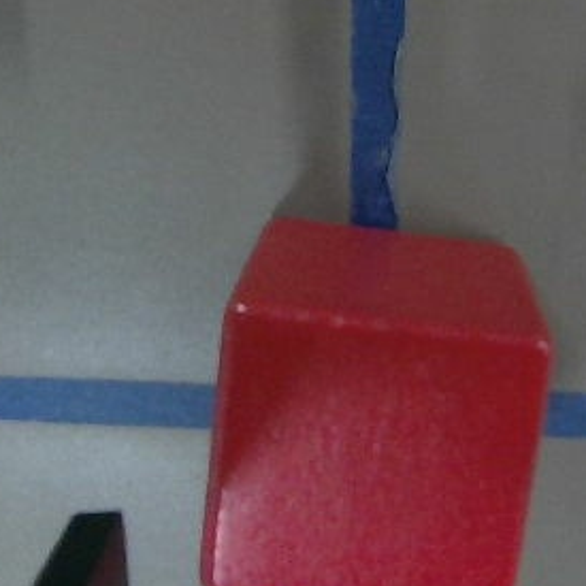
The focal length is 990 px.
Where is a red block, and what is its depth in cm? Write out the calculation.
Pixel: (388, 356)
Endpoints: (219, 403), (538, 442)
Apparent span = √((538 − 219)² + (442 − 403)²) = 321 px
Actual span ≈ 4.8 cm
Depth = focal length × actual span ÷ apparent span = 990 × 4.8 ÷ 321 = 14.8 cm
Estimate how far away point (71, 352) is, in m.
0.204
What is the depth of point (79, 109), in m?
0.192
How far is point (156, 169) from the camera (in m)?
0.194
